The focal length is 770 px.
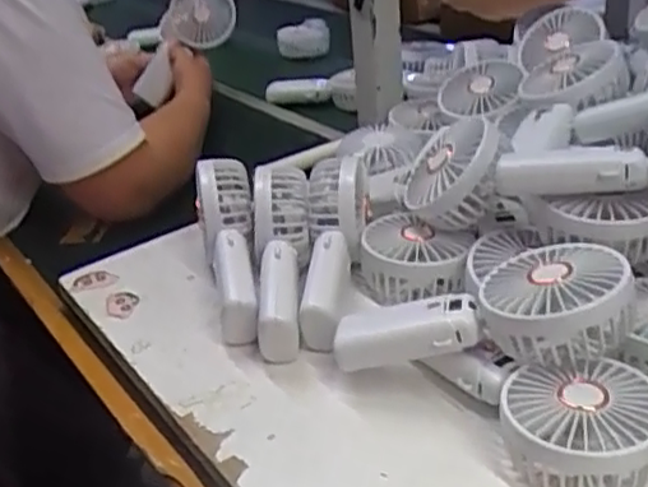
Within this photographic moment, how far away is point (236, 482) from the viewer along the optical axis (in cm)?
45.3

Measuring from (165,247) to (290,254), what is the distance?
0.189m

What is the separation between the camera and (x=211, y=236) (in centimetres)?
62.6

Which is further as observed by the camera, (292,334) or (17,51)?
(17,51)

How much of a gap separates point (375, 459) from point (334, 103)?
27.64 inches

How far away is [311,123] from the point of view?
1054 mm

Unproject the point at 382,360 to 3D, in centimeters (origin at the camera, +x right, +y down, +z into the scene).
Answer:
(3.7, 7.5, 49.7)

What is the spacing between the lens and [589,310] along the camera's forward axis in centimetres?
43.3

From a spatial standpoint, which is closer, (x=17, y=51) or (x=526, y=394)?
(x=526, y=394)

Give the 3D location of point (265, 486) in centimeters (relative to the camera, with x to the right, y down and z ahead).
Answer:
(-3.4, 14.0, 44.6)

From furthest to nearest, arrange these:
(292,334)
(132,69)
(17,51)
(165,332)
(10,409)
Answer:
(132,69) → (10,409) → (17,51) → (165,332) → (292,334)

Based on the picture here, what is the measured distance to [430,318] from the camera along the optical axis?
48.5 cm

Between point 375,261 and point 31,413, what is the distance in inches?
17.71

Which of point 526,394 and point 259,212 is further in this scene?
point 259,212

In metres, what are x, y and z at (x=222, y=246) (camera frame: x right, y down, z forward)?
(-0.079, 0.002, 0.599)

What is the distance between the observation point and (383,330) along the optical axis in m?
0.496

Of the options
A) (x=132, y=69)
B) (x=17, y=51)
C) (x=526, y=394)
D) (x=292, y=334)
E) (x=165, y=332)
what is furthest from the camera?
(x=132, y=69)

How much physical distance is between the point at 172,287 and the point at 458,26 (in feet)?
3.111

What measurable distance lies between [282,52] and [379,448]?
1.048 m

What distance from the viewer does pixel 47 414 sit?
32.31 inches

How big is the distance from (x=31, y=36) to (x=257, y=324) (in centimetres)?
35.9

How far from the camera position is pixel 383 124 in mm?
849

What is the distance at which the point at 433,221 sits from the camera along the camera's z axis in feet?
1.943
